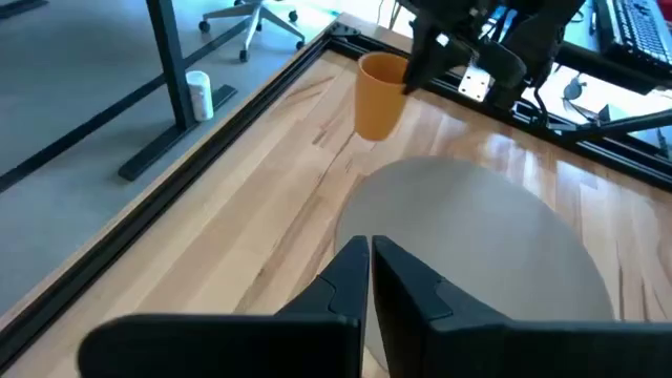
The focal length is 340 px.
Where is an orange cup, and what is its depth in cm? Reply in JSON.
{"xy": [379, 85], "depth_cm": 41.7}
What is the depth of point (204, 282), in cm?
37.3
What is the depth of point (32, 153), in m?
1.39
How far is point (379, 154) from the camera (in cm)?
54.5
